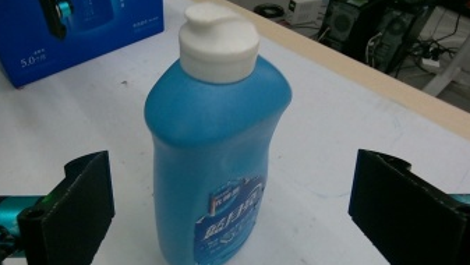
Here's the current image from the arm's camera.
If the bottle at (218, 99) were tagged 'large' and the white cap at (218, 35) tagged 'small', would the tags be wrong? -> no
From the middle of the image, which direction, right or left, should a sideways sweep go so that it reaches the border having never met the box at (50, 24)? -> right
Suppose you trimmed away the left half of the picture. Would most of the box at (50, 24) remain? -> no
